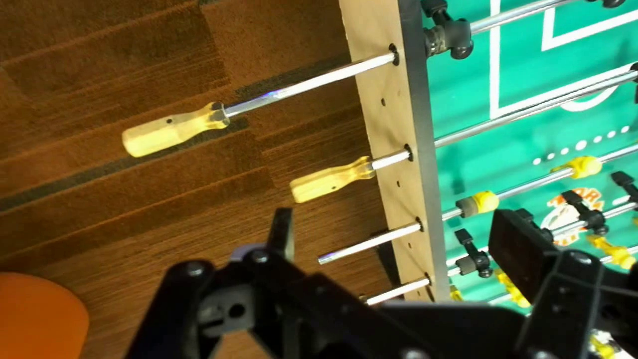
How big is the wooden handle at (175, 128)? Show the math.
Physical size ≈ 12.2 cm
Edge pixels: (124, 146), (224, 112)
Size in pixels = √((224 - 124)² + (146 - 112)²) = 106 px
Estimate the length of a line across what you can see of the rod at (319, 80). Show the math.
Physical size ≈ 23.4 cm
Edge pixels: (225, 113), (395, 54)
Size in pixels = √((395 - 225)² + (113 - 54)²) = 180 px
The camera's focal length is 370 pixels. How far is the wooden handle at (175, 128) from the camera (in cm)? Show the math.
Distance from the camera = focal length · physical size / size in pixels = 370 · 12.2 / 106 = 42.6 cm
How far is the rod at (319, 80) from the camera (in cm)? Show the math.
Distance from the camera = focal length · physical size / size in pixels = 370 · 23.4 / 180 = 48.1 cm
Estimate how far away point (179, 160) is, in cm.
134.1
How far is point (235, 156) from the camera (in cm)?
138.0
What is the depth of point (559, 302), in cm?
8.8
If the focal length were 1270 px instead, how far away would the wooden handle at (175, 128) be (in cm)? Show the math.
Distance from the camera = focal length · physical size / size in pixels = 1270 · 12.2 / 106 = 146.2 cm
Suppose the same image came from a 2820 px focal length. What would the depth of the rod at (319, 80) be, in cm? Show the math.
Distance from the camera = focal length · physical size / size in pixels = 2820 · 23.4 / 180 = 366.6 cm
